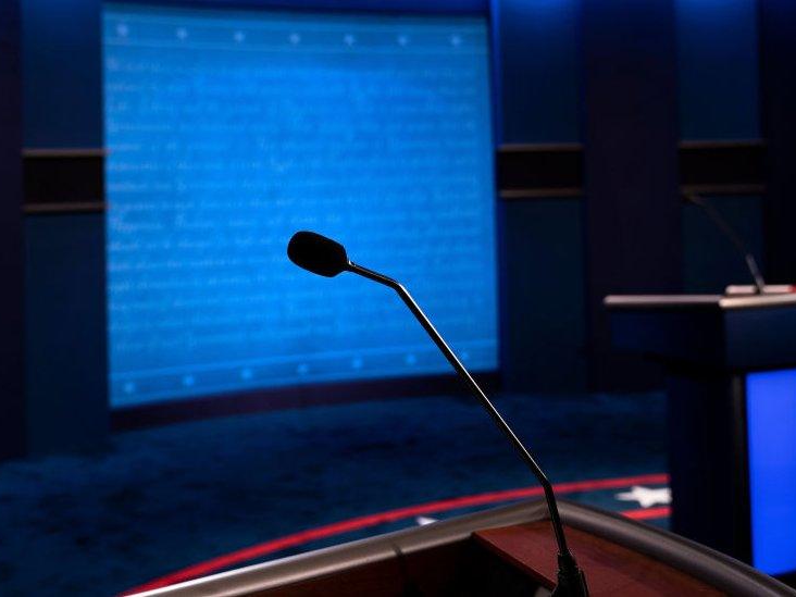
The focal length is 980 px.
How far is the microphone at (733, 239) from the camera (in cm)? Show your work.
Opposite edges: (684, 189), (764, 292)
Actual size across the view ≈ 39.7 cm
Size in pixels = √((764 - 684)² + (292 - 189)²) = 130 px
Depth = focal length · actual size / size in pixels = 980 · 39.7 / 130 = 299.3 cm
